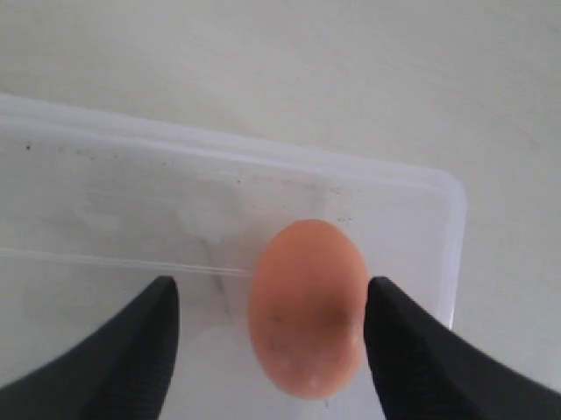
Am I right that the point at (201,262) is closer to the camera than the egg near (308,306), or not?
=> nope
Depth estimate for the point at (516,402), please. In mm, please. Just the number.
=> 64
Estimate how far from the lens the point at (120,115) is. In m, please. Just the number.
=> 0.158
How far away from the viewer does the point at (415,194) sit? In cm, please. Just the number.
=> 18.9
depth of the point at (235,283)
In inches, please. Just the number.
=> 6.6
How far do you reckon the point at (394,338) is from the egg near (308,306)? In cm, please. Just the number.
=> 3.5
